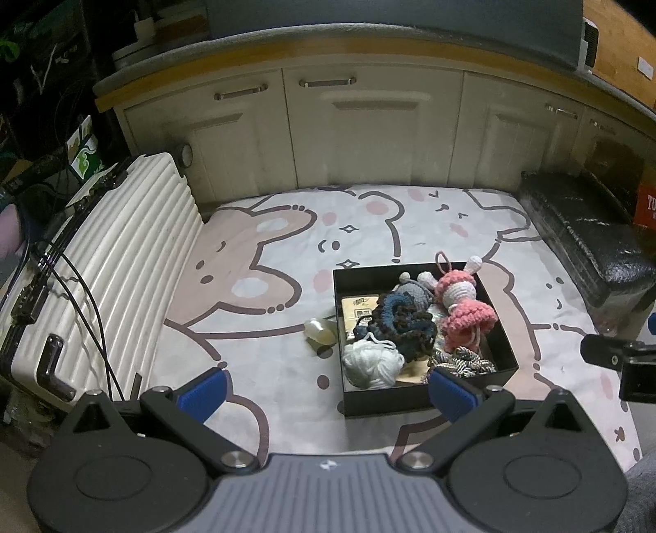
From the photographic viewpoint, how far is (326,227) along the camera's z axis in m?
0.569

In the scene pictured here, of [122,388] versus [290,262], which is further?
[290,262]

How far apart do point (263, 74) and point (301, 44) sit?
10.0 centimetres

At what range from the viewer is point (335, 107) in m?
0.506

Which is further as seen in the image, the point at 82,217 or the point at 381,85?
the point at 381,85

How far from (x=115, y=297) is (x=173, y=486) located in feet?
1.297

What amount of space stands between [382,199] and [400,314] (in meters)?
0.362

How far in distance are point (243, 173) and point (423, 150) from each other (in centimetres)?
39.3

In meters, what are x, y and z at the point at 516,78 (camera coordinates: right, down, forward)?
(0.380, -0.443, 0.400)

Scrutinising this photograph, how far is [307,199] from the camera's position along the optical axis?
62.8cm

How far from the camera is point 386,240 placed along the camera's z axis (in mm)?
534

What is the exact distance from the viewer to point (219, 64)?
1.295ft

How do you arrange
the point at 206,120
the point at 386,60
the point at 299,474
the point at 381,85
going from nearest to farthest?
the point at 299,474 → the point at 386,60 → the point at 381,85 → the point at 206,120

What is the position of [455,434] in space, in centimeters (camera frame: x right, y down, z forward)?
(3.3, 3.5, 6.8)

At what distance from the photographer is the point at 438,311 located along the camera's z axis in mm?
379

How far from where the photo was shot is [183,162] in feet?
1.714

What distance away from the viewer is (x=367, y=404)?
12.14 inches

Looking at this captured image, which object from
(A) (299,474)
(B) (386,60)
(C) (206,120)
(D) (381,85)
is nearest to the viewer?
(A) (299,474)

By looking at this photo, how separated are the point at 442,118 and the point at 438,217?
214mm

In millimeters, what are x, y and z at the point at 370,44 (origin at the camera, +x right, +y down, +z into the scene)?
(73, -430, 377)

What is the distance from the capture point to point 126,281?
14.59 inches

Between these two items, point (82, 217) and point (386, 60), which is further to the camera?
point (386, 60)

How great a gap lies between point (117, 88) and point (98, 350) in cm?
50.0
